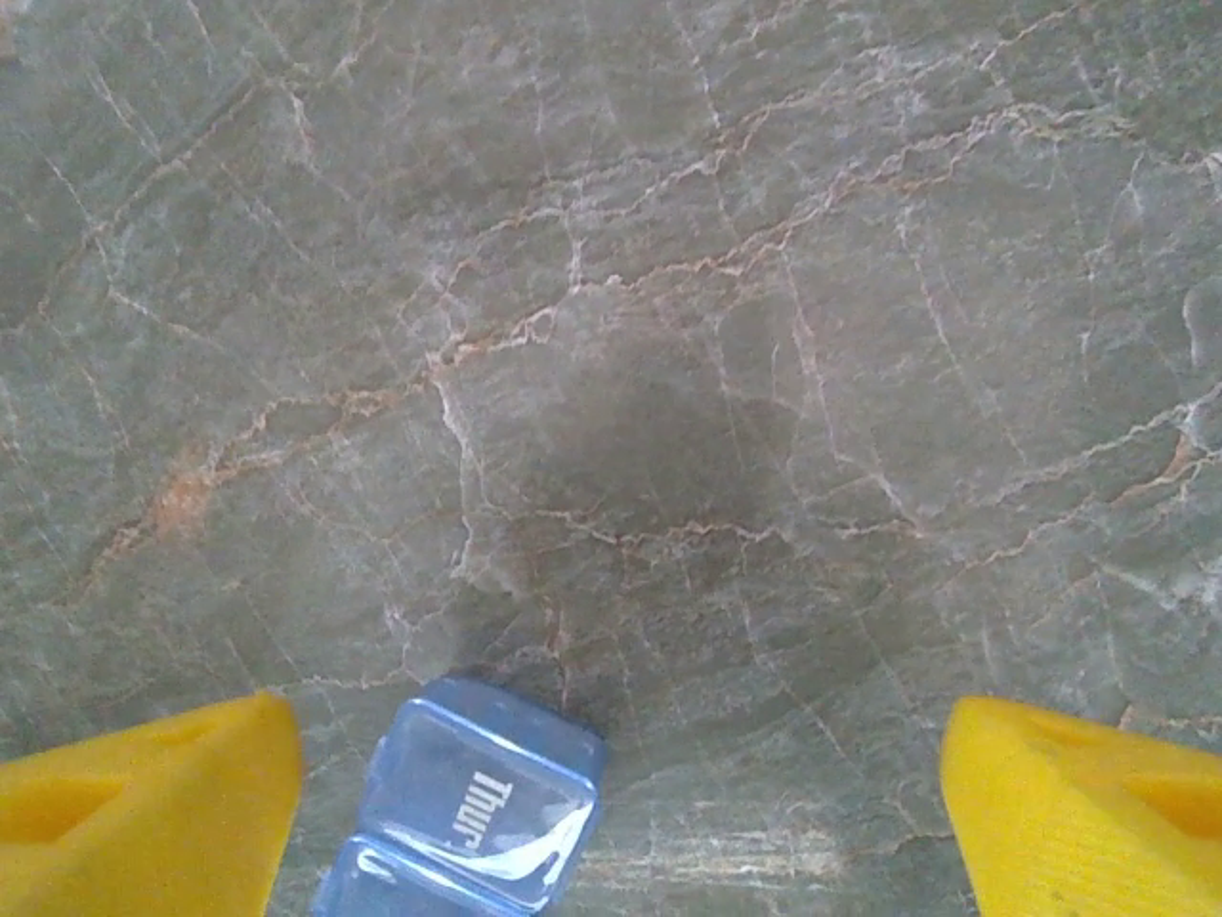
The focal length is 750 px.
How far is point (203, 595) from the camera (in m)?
0.157
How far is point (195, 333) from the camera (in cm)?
15.2
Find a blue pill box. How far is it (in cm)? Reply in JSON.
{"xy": [478, 816], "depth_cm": 13.1}
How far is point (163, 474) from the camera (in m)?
0.156
